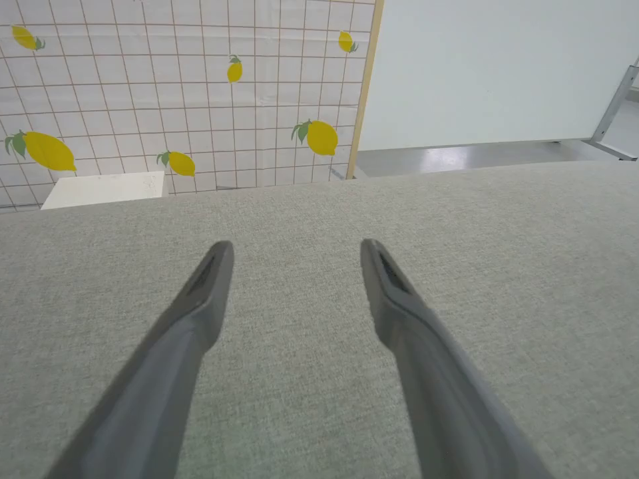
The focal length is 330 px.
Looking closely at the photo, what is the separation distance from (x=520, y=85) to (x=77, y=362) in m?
1.38

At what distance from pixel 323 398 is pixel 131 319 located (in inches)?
3.99

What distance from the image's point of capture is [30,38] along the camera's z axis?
486 mm

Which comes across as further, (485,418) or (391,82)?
(391,82)

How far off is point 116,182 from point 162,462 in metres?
0.75

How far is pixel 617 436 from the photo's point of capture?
0.14 metres

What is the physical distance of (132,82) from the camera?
587mm

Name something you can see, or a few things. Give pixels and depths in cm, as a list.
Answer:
- white panel (498, 66): 105.2 cm
- white box (106, 189): 64.0 cm

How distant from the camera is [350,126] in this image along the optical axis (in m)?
0.81

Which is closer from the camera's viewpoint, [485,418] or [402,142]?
[485,418]

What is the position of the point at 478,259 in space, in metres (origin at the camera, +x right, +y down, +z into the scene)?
(0.103, 0.012, 0.225)

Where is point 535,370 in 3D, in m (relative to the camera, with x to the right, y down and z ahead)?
(0.100, 0.061, 0.162)

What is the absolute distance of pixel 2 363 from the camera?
5.07 inches

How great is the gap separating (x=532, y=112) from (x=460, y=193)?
1193 mm

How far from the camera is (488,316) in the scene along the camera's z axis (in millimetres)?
185

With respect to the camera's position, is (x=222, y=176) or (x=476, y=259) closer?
(x=476, y=259)

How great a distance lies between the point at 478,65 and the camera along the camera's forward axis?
3.359ft

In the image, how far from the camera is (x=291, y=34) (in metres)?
0.64
